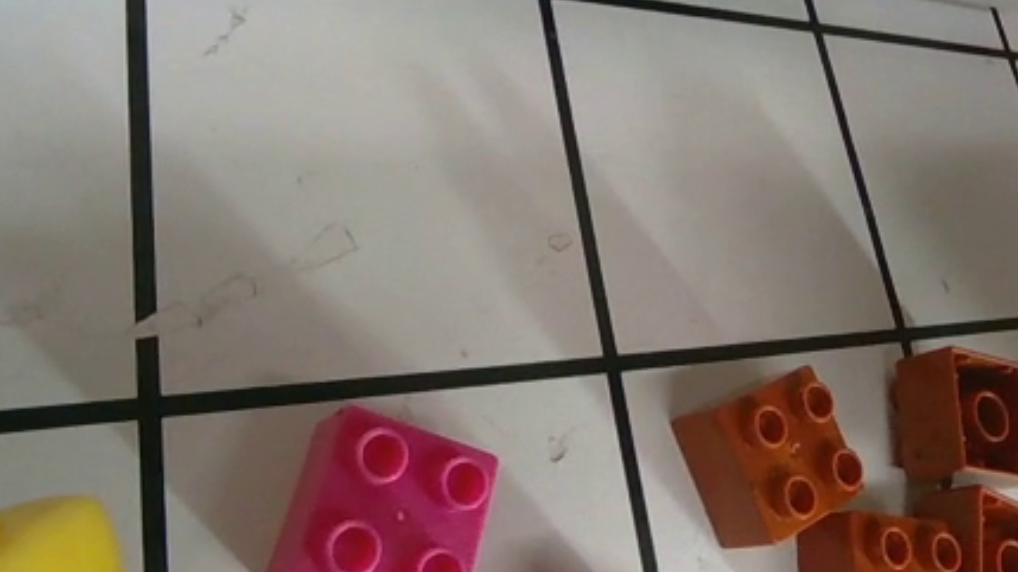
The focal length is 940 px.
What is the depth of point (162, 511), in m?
0.16
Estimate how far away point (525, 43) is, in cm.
24.0
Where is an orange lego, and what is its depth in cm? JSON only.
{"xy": [770, 459], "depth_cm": 20.7}
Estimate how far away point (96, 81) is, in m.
0.18
